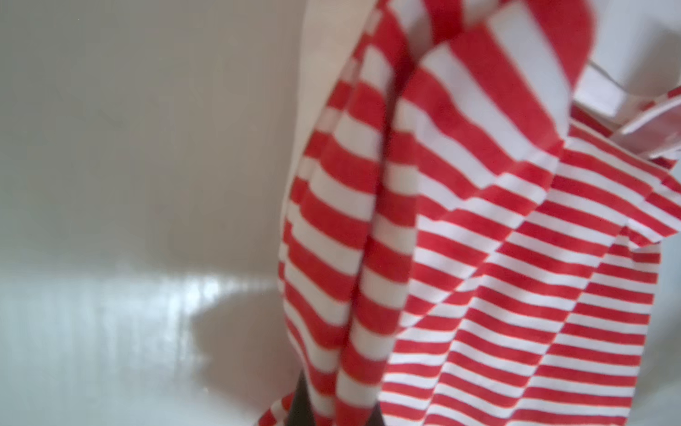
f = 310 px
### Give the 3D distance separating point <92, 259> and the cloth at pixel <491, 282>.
about 14.5 cm

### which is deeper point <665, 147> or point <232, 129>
point <665, 147>

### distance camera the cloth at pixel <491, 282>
about 13.7 cm

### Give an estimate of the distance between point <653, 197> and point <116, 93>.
about 21.1 cm

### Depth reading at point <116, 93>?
about 7.0 cm

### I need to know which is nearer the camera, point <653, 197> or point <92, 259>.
point <92, 259>

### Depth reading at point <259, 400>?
about 12.7 cm

